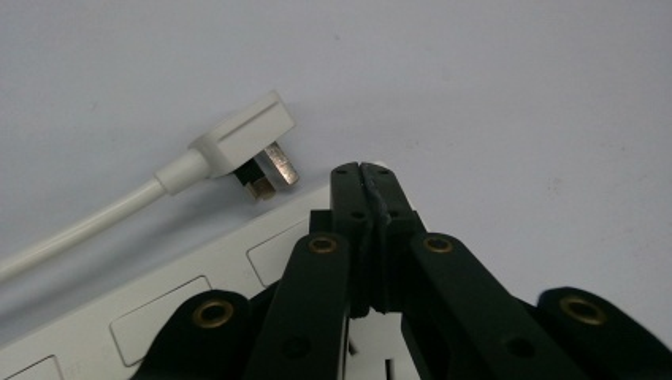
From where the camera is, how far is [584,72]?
0.21 m

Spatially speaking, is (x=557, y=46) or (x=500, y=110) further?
(x=557, y=46)

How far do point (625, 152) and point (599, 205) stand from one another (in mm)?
43

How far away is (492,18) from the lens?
21.6 centimetres

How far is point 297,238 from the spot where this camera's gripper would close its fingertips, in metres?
0.03

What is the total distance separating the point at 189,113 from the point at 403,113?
0.10m

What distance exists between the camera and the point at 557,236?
0.17 metres

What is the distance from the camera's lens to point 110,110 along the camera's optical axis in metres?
0.15

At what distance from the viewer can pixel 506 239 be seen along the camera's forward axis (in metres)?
0.16

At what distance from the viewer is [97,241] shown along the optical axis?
0.13 m

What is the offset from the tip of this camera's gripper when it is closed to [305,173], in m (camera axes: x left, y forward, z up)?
(0.024, 0.044, 0.010)

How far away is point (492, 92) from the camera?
193 millimetres

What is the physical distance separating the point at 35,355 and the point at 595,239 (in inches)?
8.92

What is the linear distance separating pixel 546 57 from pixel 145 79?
0.23 m

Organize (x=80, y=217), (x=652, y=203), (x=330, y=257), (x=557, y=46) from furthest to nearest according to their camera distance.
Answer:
(x=557, y=46) > (x=652, y=203) > (x=80, y=217) > (x=330, y=257)

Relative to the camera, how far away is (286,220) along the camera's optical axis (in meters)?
0.12

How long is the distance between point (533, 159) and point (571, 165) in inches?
0.90

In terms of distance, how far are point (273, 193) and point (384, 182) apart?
5.4 cm

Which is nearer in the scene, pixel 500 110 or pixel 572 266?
pixel 572 266

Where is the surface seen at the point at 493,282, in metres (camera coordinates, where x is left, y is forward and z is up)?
(-0.029, 0.063, -0.017)

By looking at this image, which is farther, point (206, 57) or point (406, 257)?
point (206, 57)

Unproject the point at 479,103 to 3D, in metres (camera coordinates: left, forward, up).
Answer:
(-0.079, 0.188, 0.048)

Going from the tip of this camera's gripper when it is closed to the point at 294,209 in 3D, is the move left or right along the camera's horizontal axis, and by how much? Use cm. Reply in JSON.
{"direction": "left", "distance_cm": 2.5}

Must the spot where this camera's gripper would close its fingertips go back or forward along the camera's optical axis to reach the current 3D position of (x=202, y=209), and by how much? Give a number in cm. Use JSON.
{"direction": "forward", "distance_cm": 3.0}

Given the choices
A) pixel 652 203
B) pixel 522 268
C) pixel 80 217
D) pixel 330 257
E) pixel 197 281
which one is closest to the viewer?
pixel 330 257

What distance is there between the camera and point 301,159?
15.8cm

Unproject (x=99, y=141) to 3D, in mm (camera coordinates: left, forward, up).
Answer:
(100, 145, 21)
